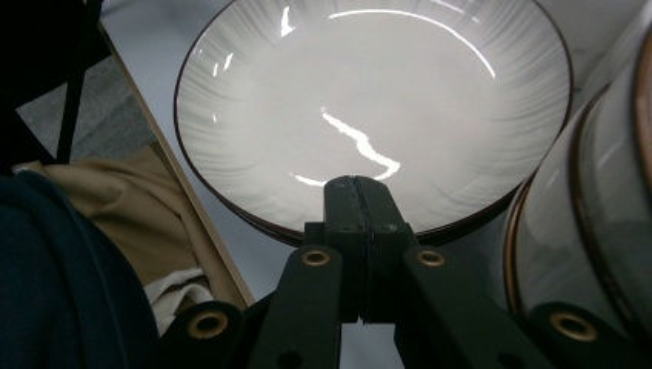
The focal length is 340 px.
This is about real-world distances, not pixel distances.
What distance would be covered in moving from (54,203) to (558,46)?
0.271 metres

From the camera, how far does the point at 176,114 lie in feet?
0.530

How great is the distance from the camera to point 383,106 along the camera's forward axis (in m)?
0.190

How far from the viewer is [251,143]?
0.592 ft

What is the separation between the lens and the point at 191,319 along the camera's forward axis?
2.25 inches

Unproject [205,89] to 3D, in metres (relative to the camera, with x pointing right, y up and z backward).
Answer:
(-0.065, 0.051, -0.182)

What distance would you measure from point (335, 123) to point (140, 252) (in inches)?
5.71

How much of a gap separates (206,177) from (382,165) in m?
0.085

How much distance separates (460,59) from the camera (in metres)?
0.190

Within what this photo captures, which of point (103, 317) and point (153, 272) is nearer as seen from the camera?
point (103, 317)

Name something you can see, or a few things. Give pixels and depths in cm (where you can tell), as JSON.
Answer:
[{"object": "plate", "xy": [369, 116], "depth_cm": 18.8}, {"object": "bowl", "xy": [585, 231]}]

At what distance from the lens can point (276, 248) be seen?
173 millimetres

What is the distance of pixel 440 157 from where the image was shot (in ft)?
0.548

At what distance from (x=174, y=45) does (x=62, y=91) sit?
136.5cm

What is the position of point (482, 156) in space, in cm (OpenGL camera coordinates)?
(7.6, 1.4, -16.0)

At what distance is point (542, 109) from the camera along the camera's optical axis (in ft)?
0.491

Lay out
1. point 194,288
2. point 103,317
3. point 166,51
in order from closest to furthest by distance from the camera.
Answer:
point 103,317 → point 194,288 → point 166,51
